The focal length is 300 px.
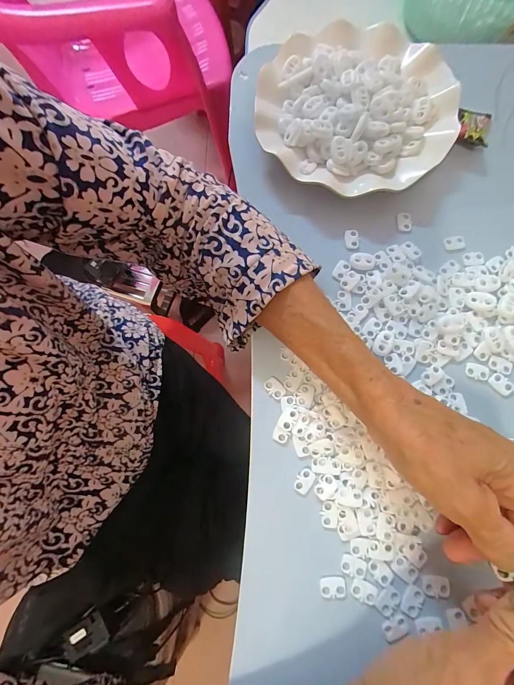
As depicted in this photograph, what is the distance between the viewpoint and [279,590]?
0.220m

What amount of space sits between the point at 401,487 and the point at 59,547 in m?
0.312

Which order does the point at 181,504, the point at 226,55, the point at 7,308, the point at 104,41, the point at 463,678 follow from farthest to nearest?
1. the point at 226,55
2. the point at 104,41
3. the point at 181,504
4. the point at 7,308
5. the point at 463,678

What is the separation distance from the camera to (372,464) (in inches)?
9.11

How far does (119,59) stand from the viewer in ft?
1.994

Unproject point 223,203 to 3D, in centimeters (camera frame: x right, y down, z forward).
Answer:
(-2.5, -10.4, 22.7)

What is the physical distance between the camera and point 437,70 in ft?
0.950

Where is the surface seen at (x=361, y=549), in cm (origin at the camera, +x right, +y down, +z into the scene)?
(7.6, 15.1, 22.2)

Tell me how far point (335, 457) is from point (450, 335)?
137 mm

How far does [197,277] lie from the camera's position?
0.245m

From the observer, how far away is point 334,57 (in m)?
0.291

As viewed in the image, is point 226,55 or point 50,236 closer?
point 50,236

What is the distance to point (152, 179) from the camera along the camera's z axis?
0.212m

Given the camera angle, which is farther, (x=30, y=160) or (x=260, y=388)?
(x=260, y=388)

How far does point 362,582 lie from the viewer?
21.7cm

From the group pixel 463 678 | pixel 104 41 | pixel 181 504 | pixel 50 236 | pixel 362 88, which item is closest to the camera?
pixel 463 678

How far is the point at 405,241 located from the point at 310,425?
0.186 m

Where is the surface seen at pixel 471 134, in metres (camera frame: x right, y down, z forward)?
(0.200, -0.194, 0.283)

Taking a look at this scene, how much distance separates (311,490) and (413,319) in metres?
0.164

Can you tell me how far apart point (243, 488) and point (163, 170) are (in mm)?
357

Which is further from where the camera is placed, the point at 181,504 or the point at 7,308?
the point at 181,504

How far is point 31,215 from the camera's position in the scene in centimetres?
17.5

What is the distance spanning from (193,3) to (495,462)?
1.201 metres
